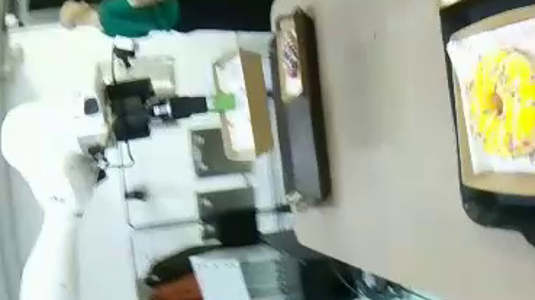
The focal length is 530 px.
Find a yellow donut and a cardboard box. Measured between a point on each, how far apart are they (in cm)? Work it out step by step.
Yellow donut: pixel (509, 106), depth ≈ 41.6 cm
Cardboard box: pixel (496, 181), depth ≈ 45.3 cm
Offset in the image plane ≈ 6.2 cm
Depth offset = 45.3 - 41.6 = 3.7 cm
Total distance = √(offset in the image plane² + depth offset²) = √(6.2² + 3.7²) = 7.2 cm
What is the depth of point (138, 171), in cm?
406.8
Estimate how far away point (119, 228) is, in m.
4.02
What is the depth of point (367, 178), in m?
0.81
